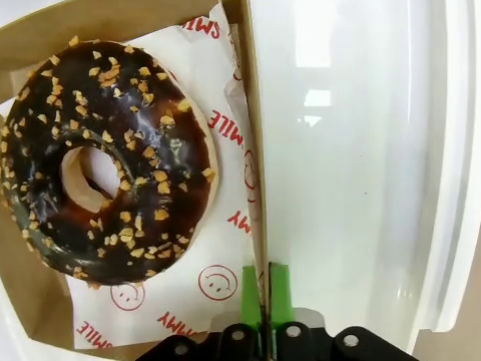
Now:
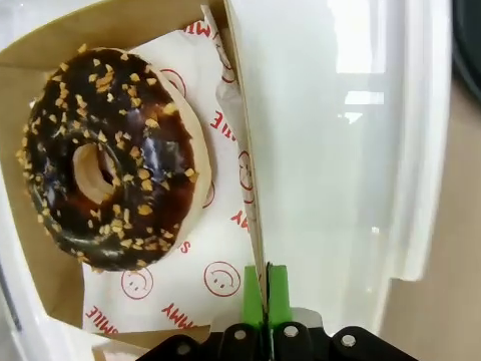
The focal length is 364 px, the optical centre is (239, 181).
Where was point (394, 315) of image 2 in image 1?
hidden
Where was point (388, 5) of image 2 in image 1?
[418, 1]
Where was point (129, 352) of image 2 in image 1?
out of view
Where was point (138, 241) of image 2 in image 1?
moved
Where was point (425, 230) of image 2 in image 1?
[461, 277]
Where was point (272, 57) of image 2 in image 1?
[271, 66]
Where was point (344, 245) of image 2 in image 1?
[359, 294]
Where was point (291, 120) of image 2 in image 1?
[296, 148]
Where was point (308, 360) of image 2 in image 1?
on the gripper
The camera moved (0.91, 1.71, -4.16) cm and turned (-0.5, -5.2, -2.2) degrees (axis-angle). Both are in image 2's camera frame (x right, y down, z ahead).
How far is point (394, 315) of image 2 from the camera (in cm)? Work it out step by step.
Same point in image 1: hidden, so can't triangulate
Depth ≈ 19.6 cm
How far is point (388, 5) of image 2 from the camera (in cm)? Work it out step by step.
Same point in image 1: (418, 1)
Lens distortion: too large to triangulate
Depth ≈ 14.4 cm
